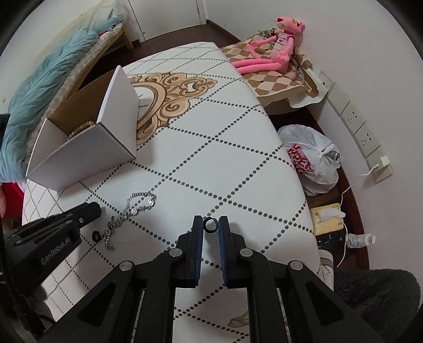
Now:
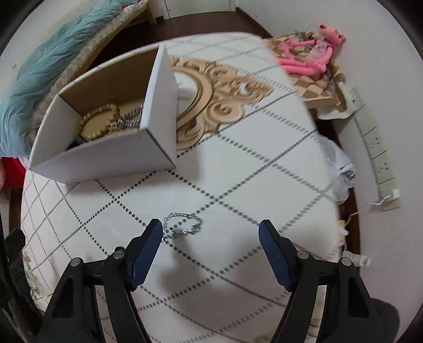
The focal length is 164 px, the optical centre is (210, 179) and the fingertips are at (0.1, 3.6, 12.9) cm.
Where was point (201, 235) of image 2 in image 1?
[155, 209]
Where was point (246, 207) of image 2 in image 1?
[192, 179]
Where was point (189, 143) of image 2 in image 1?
[146, 137]
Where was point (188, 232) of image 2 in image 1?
[145, 208]
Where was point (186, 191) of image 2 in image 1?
[143, 175]
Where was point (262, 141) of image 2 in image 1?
[205, 123]
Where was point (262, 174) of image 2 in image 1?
[206, 149]
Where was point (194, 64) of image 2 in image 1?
[153, 77]
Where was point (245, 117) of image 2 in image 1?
[190, 109]
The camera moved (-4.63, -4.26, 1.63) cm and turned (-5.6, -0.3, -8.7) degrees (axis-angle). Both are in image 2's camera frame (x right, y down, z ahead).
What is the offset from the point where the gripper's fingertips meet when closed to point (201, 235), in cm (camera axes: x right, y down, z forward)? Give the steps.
In image 1: (155, 209)
Lens distortion: small
Corrected for the turn = (155, 209) rotated by (5.6, 0.3, 8.7) degrees = (154, 184)
Shift in y = 184 - 235 = -51 px
Pixels from centre = 184 - 179 = 5 px
Depth = (focal length * move down - pixels from centre * move ahead) / shift = (164 * (-4.26) - 5 * 1.63) / (-51) = (-698.64 - 8.15) / (-51) = -706.79 / (-51) = 13.9 cm
Right of the camera: about -0.8 cm
Down from the camera: about 5.0 cm
Offset = (right, down, depth) - fingertips = (-0.8, 5.0, 13.9) - (0.1, 3.6, 12.9) = (-0.9, 1.4, 1.0) cm
Between the fingers? maybe
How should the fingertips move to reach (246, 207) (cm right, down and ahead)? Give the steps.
In image 1: (192, 179)
Lens distortion: small
Corrected for the turn = (192, 179) rotated by (5.6, 0.3, 8.7) degrees = (194, 160)
Shift in x = 194 - 246 = -52 px
Pixels from centre = 194 - 210 = -16 px
Depth = (focal length * move right - pixels from centre * move ahead) / shift = (164 * (-4.63) - (-16) * 1.63) / (-52) = (-759.32 - (-26.08)) / (-52) = -733.24 / (-52) = 14.1 cm
Right of the camera = (x - centre x) * depth / focal length = (246 - 210) * 14.1 / 164 = 3.1 cm
Down from the camera = (y - centre y) * depth / focal length = (207 - 179) * 14.1 / 164 = 2.4 cm
Offset = (right, down, depth) - fingertips = (3.1, 2.4, 14.1) - (0.1, 3.6, 12.9) = (3.0, -1.2, 1.2) cm
Between the fingers? maybe
